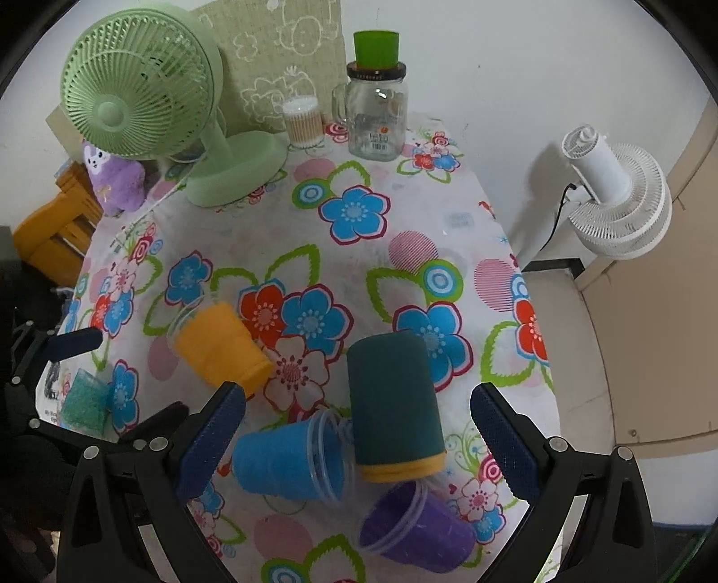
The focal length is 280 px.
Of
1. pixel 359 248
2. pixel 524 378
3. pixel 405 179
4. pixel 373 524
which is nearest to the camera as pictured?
pixel 373 524

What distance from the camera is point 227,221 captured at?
325mm

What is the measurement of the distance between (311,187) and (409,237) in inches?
5.86

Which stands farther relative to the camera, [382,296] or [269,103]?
[269,103]

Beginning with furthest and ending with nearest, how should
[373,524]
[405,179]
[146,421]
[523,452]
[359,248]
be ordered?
1. [405,179]
2. [359,248]
3. [373,524]
4. [146,421]
5. [523,452]

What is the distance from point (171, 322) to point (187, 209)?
0.608 feet

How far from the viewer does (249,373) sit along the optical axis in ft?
0.66

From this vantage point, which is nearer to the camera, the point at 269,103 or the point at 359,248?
the point at 359,248

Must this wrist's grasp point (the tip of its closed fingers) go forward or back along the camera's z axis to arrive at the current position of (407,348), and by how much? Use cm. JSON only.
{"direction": "forward", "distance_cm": 6.9}

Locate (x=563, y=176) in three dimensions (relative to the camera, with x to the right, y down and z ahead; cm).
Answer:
(56.0, -35.1, 52.9)

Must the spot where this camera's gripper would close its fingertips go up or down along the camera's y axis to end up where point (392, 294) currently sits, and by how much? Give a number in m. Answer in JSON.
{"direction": "up", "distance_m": 0.049}

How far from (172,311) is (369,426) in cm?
26.2

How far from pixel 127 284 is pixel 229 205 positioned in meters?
0.20

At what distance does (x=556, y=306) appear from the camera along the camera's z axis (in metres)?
1.01

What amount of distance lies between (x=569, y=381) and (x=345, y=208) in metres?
1.16

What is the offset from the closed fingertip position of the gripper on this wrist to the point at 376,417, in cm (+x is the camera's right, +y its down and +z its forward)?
(1.2, 4.0, 5.0)

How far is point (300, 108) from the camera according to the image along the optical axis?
1.039 ft

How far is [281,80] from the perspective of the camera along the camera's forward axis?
1.044 ft

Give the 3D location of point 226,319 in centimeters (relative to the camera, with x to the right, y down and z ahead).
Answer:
(-10.9, 1.1, 21.4)

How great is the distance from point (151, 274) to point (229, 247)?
13.0 cm

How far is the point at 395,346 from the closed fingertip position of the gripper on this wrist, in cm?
7.5

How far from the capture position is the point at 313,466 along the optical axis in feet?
0.49

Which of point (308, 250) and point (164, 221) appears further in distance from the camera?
point (164, 221)

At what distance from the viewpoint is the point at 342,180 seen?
0.34 meters

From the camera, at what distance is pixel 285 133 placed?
39.8 centimetres

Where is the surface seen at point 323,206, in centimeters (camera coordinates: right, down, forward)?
(-4.1, -12.2, 32.2)

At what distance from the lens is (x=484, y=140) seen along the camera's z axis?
0.46 meters
